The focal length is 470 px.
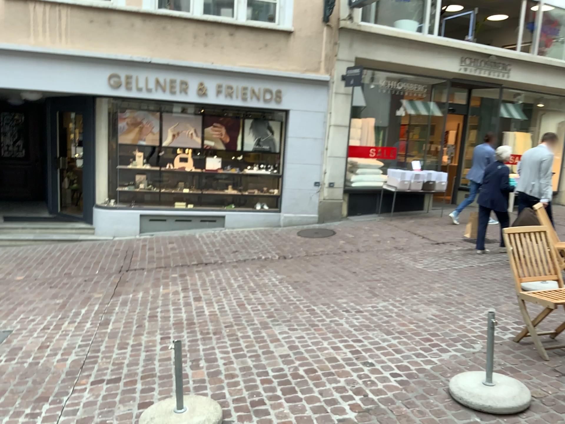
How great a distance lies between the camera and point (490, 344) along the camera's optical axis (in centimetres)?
260

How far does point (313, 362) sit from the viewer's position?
3420mm

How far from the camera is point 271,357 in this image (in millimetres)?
3523

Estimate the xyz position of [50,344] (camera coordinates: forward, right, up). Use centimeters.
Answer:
(404, -195, -113)

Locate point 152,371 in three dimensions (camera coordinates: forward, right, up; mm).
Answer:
(3396, -904, -1142)

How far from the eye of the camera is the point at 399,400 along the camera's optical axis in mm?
2861

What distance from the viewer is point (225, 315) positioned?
4555 mm

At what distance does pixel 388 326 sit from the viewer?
13.4 ft

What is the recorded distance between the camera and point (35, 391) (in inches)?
126

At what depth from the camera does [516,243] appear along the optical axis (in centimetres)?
389

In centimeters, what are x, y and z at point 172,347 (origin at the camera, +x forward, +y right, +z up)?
(383, -86, -109)

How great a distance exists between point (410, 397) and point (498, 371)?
726mm

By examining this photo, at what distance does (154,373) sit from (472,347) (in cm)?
238

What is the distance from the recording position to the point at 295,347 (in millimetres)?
3717
